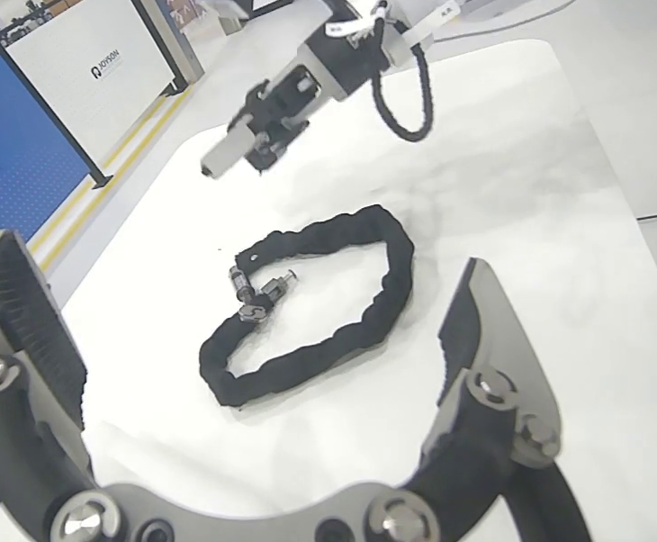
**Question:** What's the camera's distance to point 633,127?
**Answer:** In this image, the depth of point 633,127 is roughly 1.56 metres.

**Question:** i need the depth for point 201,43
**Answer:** Along the camera's viewing axis, point 201,43 is 4.43 metres out.

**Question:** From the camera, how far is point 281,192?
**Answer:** The camera sees point 281,192 at a depth of 0.52 metres.

